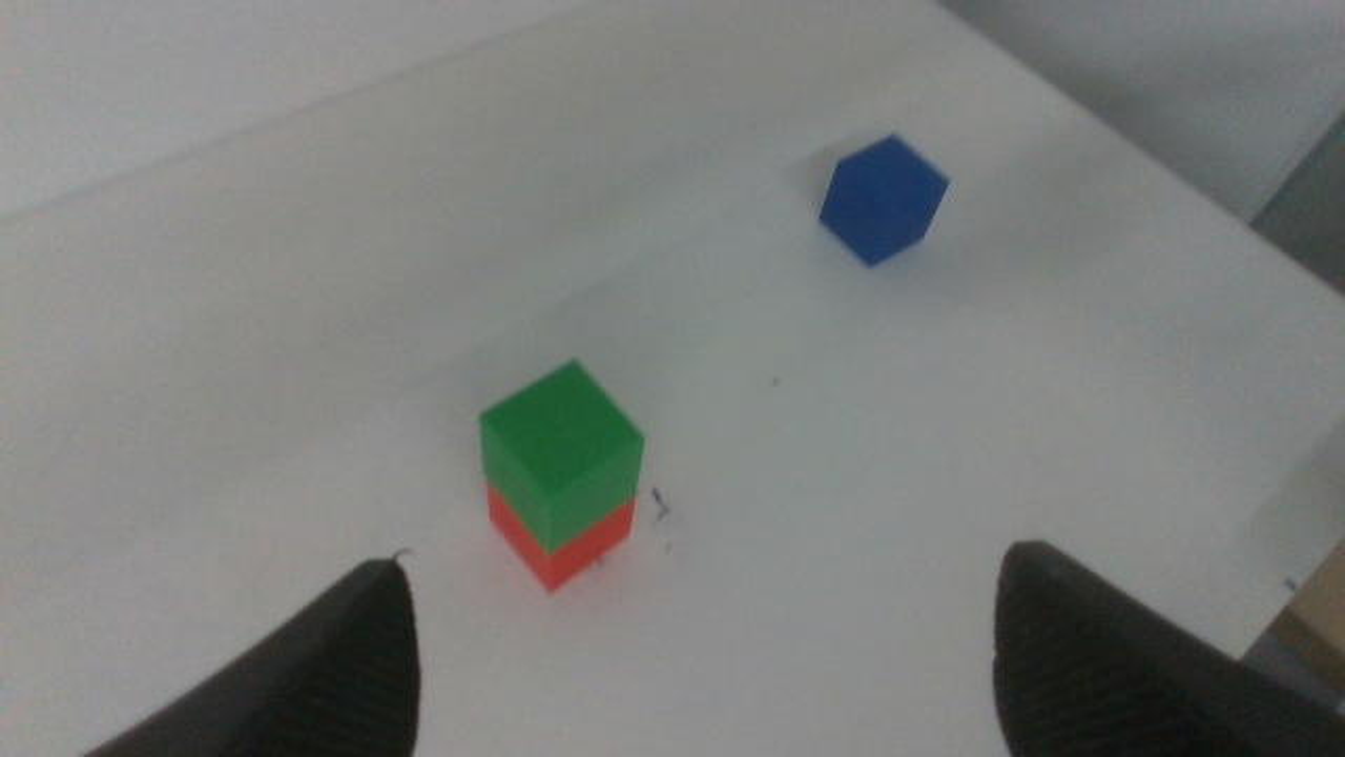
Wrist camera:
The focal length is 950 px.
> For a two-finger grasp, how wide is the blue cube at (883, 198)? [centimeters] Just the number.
7.1
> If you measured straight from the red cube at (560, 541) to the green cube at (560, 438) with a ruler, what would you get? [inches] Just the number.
2.1
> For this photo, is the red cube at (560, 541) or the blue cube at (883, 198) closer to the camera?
red cube
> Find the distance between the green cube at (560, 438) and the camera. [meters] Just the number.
0.402
